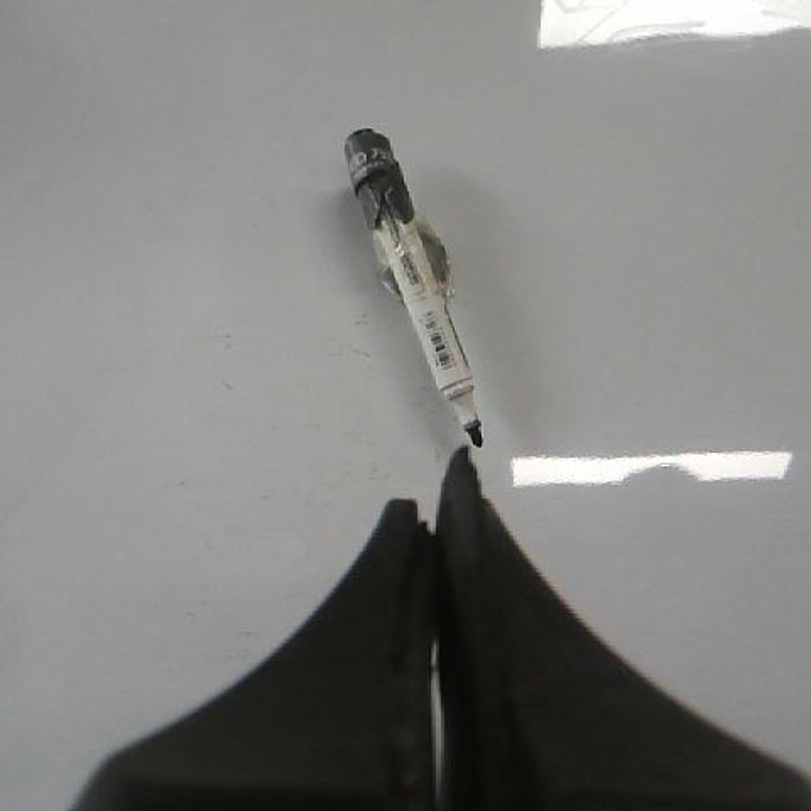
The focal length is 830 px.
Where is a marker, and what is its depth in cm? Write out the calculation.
Pixel: (418, 306)
Opposite edges: (370, 129), (469, 443)
Apparent span = sqrt((469 - 370)**2 + (443 - 129)**2) = 329 px
Physical span ~ 13.4 cm
Distance from the camera = focal length * physical span / apparent span = 830 * 13.4 / 329 = 33.8 cm
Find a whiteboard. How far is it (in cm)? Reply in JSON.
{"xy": [102, 255], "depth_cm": 35.9}
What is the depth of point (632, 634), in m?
0.326
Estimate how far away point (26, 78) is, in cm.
37.4
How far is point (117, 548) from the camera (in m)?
0.336
